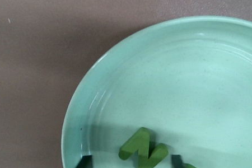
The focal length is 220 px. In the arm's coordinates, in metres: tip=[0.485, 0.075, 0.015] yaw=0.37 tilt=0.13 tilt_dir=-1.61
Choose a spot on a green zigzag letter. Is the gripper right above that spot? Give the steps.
Green zigzag letter: at (144, 151)
Where the gripper would land: (132, 158)
Gap right in the picture ≈ 0.009 m
Gap up in the picture ≈ 0.006 m
Picture right, in the arm's axes = (cos(yaw), sin(yaw)) = (cos(0.37), sin(0.37)) = (0.932, 0.362)
Picture up, in the arm's axes = (-sin(yaw), cos(yaw)) = (-0.362, 0.932)
Move = gap right * picture right + gap up * picture up = 0.009 * (0.932, 0.362) + 0.006 * (-0.362, 0.932) = (0.006, 0.009) m
Target = tip + move = (0.485, 0.075) + (0.006, 0.009) = (0.491, 0.084) m
Distance to move = sqrt(0.006^2 + 0.009^2) = 0.011 m
Lined up (within 0.02 m)? 0.011 < 0.02, so yes
